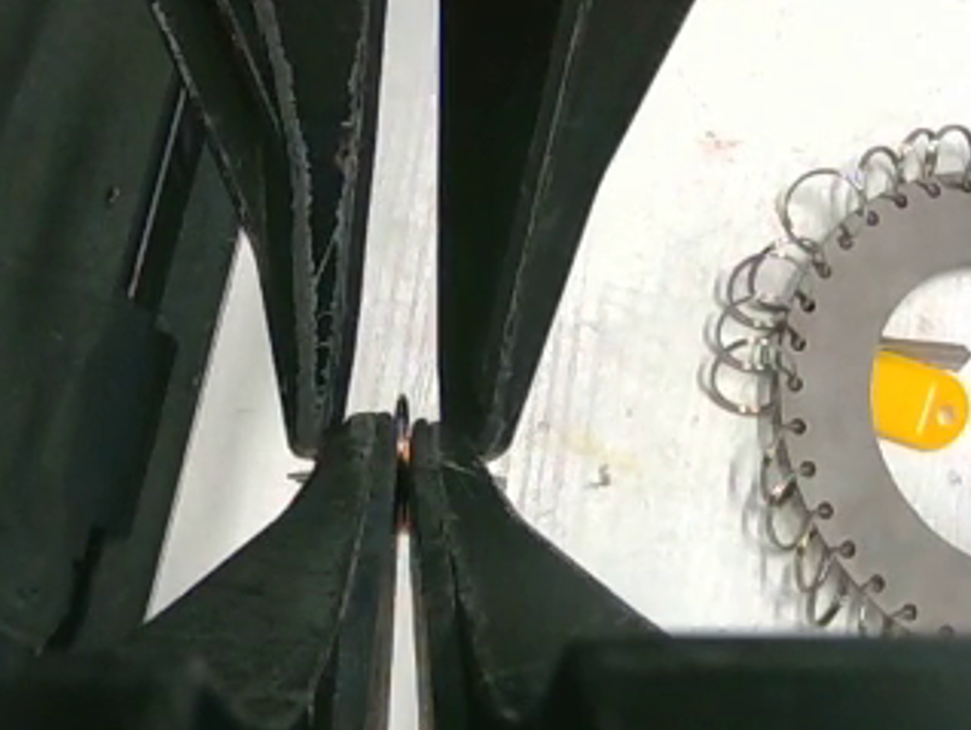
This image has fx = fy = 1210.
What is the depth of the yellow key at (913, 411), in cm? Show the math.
Real span ~ 2.5 cm
Opposite edges: (901, 447), (931, 364)
Span in the image = sqrt((931 - 901)**2 + (447 - 364)**2) = 88 px
Depth = focal length * real span / span in the image = 1210 * 2.5 / 88 = 34.4 cm
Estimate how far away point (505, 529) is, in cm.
10.4
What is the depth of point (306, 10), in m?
0.122
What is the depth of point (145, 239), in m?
0.313
